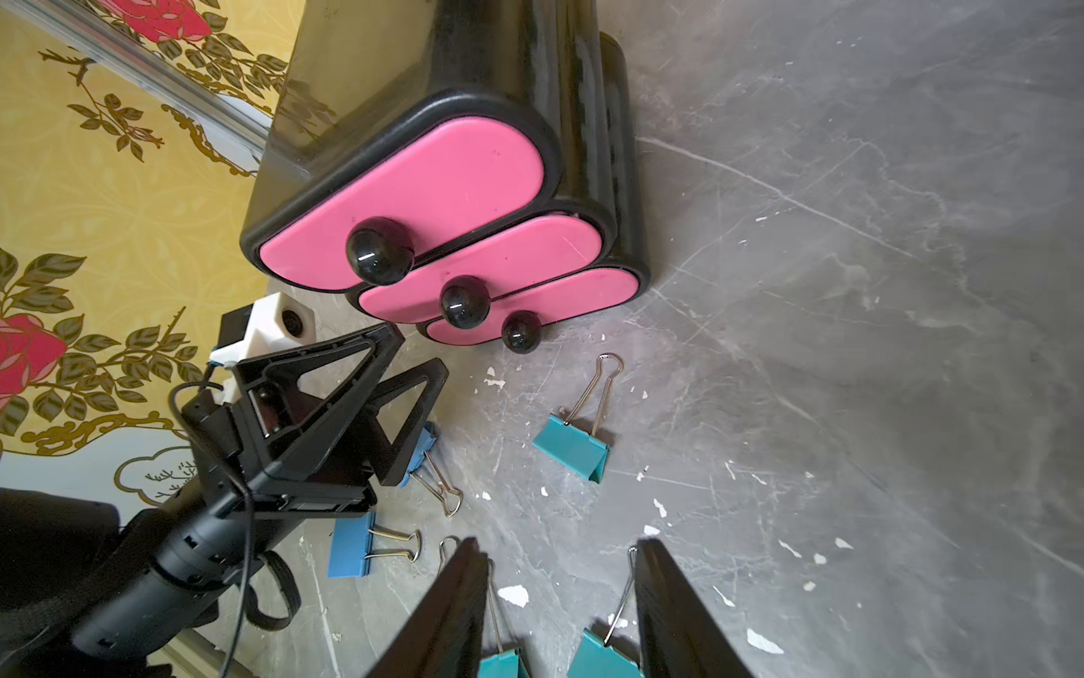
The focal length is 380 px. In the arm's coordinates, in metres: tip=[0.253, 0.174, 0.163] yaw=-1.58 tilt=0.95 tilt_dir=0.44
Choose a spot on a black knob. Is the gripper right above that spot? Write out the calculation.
Black knob: pixel (378, 243)
Going straight down, the gripper lands at: (695, 523)
Offset right in the picture ≈ -0.092 m
Offset up in the picture ≈ 0.113 m
Picture right, in the arm's axes = (cos(yaw), sin(yaw)) = (cos(-1.58), sin(-1.58)) = (-0.009, -1.000)
Picture up, in the arm's axes = (-sin(yaw), cos(yaw)) = (1.000, -0.009)
Move = offset right × picture right + offset up × picture up = -0.092 × (-0.009, -1.000) + 0.113 × (1.000, -0.009) = (0.114, 0.091) m
Goal = tip + move = (0.253, 0.174) + (0.114, 0.091) = (0.367, 0.265) m
Distance to move = √(0.114² + 0.091²) = 0.146 m
Lined up (within 0.02 m)? 0.146 ≥ 0.02, so no
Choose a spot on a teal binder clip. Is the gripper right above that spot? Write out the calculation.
Teal binder clip: pixel (573, 446)
Going straight down, the gripper lands at: (695, 523)
Offset right in the picture ≈ -0.072 m
Offset up in the picture ≈ 0.042 m
Picture right, in the arm's axes = (cos(yaw), sin(yaw)) = (cos(-1.58), sin(-1.58)) = (-0.009, -1.000)
Picture up, in the arm's axes = (-sin(yaw), cos(yaw)) = (1.000, -0.009)
Move = offset right × picture right + offset up × picture up = -0.072 × (-0.009, -1.000) + 0.042 × (1.000, -0.009) = (0.043, 0.072) m
Goal = tip + move = (0.253, 0.174) + (0.043, 0.072) = (0.296, 0.246) m
Distance to move = √(0.043² + 0.072²) = 0.084 m
Lined up (within 0.02 m)? 0.084 ≥ 0.02, so no
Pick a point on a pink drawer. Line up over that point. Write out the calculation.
Pink drawer: pixel (555, 243)
Going straight down, the gripper lands at: (695, 523)
Offset right in the picture ≈ -0.034 m
Offset up in the picture ≈ 0.130 m
Picture right, in the arm's axes = (cos(yaw), sin(yaw)) = (cos(-1.58), sin(-1.58)) = (-0.009, -1.000)
Picture up, in the arm's axes = (-sin(yaw), cos(yaw)) = (1.000, -0.009)
Move = offset right × picture right + offset up × picture up = -0.034 × (-0.009, -1.000) + 0.130 × (1.000, -0.009) = (0.130, 0.033) m
Goal = tip + move = (0.253, 0.174) + (0.130, 0.033) = (0.383, 0.207) m
Distance to move = √(0.130² + 0.033²) = 0.134 m
Lined up already (within 0.02 m)? 0.134 ≥ 0.02, so no
